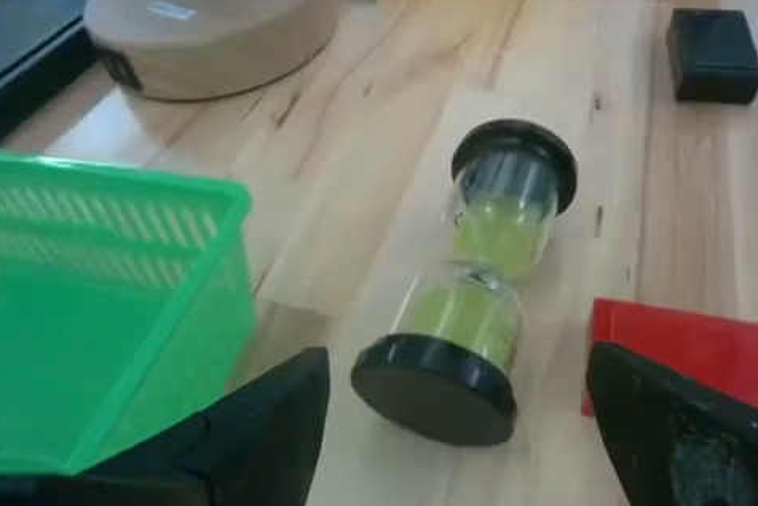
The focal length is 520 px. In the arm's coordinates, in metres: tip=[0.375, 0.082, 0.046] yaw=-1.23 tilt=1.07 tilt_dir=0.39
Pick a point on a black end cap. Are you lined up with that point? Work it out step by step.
Black end cap: at (431, 383)
Going straight down, the gripper lands at: (469, 429)
Error right in the image ≈ -0.009 m
Error up in the image ≈ 0.007 m
Image right, in the arm's axes = (cos(yaw), sin(yaw)) = (cos(-1.23), sin(-1.23)) = (0.334, -0.942)
Image up, in the arm's axes = (-sin(yaw), cos(yaw)) = (0.942, 0.334)
Move = error right × image right + error up × image up = -0.009 × (0.334, -0.942) + 0.007 × (0.942, 0.334) = (0.004, 0.011) m
New position = tip + move = (0.375, 0.082) + (0.004, 0.011) = (0.379, 0.093) m
Distance to move = √(0.004² + 0.011²) = 0.012 m
Lined up (within 0.02 m)? 0.012 < 0.02, so yes
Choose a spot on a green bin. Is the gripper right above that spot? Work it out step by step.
Green bin: at (80, 308)
Going straight down, the gripper lands at: (469, 429)
Error right in the image ≈ -0.147 m
Error up in the image ≈ 0.063 m
Image right, in the arm's axes = (cos(yaw), sin(yaw)) = (cos(-1.23), sin(-1.23)) = (0.334, -0.942)
Image up, in the arm's axes = (-sin(yaw), cos(yaw)) = (0.942, 0.334)
Move = error right × image right + error up × image up = -0.147 × (0.334, -0.942) + 0.063 × (0.942, 0.334) = (0.010, 0.160) m
New position = tip + move = (0.375, 0.082) + (0.010, 0.160) = (0.385, 0.242) m
Distance to move = √(0.010² + 0.160²) = 0.160 m
Lined up (within 0.02 m)? 0.160 ≥ 0.02, so no
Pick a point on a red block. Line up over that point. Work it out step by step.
Red block: at (746, 358)
Going straight down, the gripper lands at: (469, 429)
Error right in the image ≈ 0.082 m
Error up in the image ≈ 0.023 m
Image right, in the arm's axes = (cos(yaw), sin(yaw)) = (cos(-1.23), sin(-1.23)) = (0.334, -0.942)
Image up, in the arm's axes = (-sin(yaw), cos(yaw)) = (0.942, 0.334)
Move = error right × image right + error up × image up = 0.082 × (0.334, -0.942) + 0.023 × (0.942, 0.334) = (0.049, -0.070) m
New position = tip + move = (0.375, 0.082) + (0.049, -0.070) = (0.424, 0.012) m
Distance to move = √(0.049² + (-0.070)²) = 0.085 m
Already lined up (within 0.02 m)? 0.085 ≥ 0.02, so no
